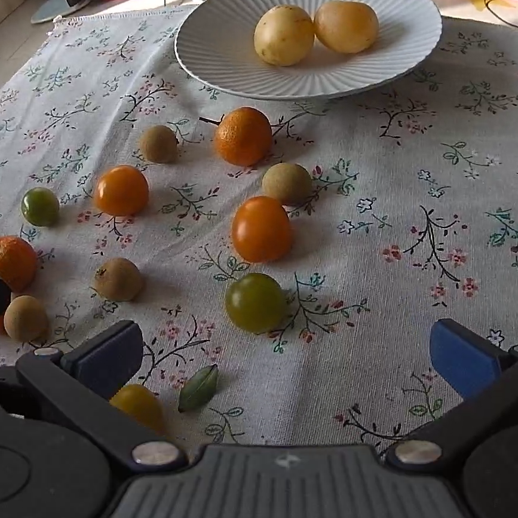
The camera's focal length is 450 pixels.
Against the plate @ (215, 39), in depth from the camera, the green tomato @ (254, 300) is closer.
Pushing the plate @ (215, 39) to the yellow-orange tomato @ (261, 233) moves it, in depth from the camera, closer
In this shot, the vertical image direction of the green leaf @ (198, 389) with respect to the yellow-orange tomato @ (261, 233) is down.
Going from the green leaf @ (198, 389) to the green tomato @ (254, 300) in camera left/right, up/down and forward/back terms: 27 mm to the right, 44 mm up and 5 mm forward.
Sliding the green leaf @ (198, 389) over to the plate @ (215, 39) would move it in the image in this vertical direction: up.
